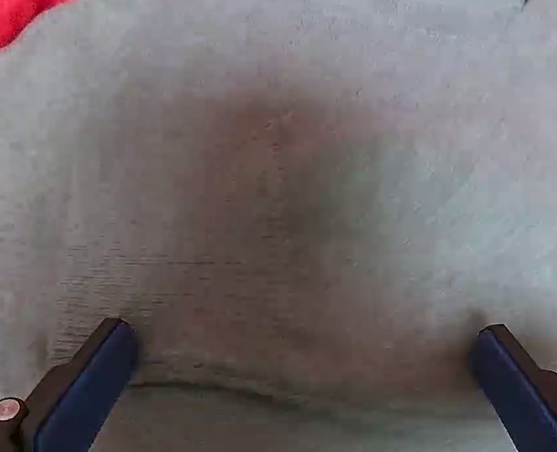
Q1. how far away is point (384, 365) from the camera in this shot
[m]
A1. Approx. 0.121 m

Q2. in the picture how much farther away point (131, 346) is than point (519, 416)
[m]
A2. Approx. 0.036 m

Q3. Which of point (227, 406) and point (379, 37) is at the front, depth-wise?
A3. Point (227, 406)

Q4. What's the length of the vector from point (227, 406) to point (379, 37)? [m]
A4. Approx. 0.166 m

Q5. What's the depth to point (402, 29)? [m]
A5. Approx. 0.174 m

Q6. What's the z-distance of point (52, 74) from the camera? [m]
A6. Approx. 0.161 m

